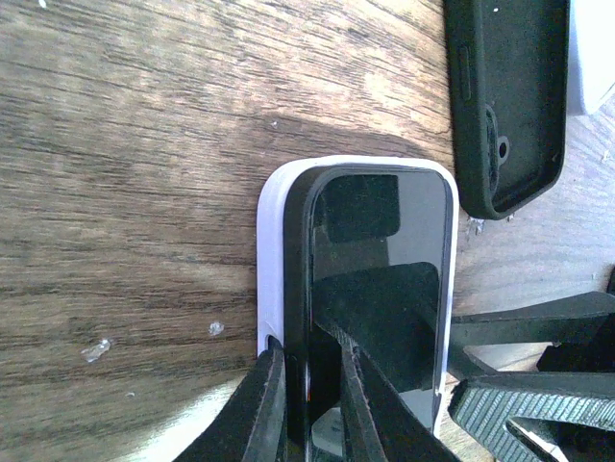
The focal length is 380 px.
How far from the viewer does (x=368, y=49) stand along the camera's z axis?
0.11m

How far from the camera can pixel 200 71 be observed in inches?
3.23

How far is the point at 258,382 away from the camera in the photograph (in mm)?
72

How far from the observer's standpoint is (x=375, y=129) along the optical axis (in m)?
0.12

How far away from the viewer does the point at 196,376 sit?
92 millimetres

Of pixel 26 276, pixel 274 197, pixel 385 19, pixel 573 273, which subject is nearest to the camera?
pixel 26 276

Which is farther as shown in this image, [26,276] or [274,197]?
[274,197]

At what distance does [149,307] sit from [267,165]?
44mm

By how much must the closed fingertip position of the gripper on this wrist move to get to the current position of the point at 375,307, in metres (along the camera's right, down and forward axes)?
(0.017, -0.015, 0.009)

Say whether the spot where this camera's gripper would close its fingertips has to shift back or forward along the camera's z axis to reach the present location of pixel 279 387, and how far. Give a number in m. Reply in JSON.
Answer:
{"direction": "back", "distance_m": 0.025}

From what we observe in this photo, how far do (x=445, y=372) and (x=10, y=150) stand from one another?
5.45 inches

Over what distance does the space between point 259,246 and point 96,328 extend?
0.129 ft

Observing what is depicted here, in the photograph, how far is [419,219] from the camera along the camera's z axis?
0.372 ft

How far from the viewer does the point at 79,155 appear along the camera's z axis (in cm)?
7.1

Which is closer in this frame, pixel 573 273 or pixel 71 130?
pixel 71 130

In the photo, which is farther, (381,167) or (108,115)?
(381,167)

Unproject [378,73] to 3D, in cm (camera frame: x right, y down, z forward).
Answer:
(2.0, -4.9, 11.4)

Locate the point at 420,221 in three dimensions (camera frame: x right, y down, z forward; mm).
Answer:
(33, -4, 114)

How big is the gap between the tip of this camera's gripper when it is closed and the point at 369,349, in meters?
0.02

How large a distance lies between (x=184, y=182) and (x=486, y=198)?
0.11 metres

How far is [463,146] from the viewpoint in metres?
0.14

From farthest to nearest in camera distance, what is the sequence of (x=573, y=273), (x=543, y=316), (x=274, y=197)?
(x=573, y=273)
(x=543, y=316)
(x=274, y=197)

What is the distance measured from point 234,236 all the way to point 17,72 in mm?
51

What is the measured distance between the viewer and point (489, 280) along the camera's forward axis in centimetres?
17.6

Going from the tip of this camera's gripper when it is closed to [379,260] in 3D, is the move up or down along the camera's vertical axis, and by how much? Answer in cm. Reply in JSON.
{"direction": "up", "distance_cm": 2.8}

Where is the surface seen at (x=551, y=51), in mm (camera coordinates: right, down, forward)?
(106, -81, 165)

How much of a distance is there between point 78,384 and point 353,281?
0.06 metres
